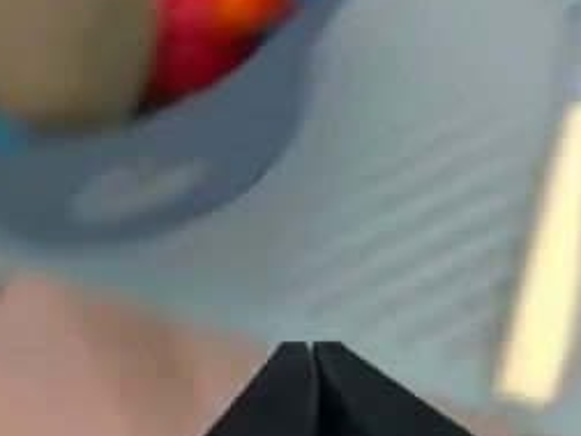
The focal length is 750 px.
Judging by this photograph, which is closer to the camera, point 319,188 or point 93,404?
point 319,188

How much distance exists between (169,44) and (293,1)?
38mm

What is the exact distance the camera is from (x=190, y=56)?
8.56 inches

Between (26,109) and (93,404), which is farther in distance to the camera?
(93,404)

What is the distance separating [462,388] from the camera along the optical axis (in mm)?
250

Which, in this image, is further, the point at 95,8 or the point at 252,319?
the point at 252,319

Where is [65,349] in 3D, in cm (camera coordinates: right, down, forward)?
(-12.6, 7.3, 40.5)

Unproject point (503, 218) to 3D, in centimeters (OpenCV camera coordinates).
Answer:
(7.4, 0.0, 27.0)

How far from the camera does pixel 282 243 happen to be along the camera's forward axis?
267 millimetres

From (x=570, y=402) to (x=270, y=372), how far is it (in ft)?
0.60

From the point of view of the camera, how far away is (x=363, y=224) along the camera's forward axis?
0.27 metres

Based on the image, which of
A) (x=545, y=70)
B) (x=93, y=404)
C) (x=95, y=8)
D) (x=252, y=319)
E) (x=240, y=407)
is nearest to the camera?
(x=240, y=407)

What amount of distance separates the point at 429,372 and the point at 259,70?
0.397 ft

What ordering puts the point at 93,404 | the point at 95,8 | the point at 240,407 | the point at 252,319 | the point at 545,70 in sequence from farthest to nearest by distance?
1. the point at 93,404
2. the point at 545,70
3. the point at 252,319
4. the point at 95,8
5. the point at 240,407

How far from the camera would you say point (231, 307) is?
0.853 feet

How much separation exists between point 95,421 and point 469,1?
0.28 metres

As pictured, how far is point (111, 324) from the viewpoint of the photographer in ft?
1.34

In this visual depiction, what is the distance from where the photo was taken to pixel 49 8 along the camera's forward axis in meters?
0.20

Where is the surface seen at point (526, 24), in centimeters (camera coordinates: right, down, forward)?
(8.9, -7.3, 29.4)

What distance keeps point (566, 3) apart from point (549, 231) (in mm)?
96

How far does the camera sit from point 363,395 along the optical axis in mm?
86

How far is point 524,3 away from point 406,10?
0.147 feet

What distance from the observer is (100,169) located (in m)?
0.18
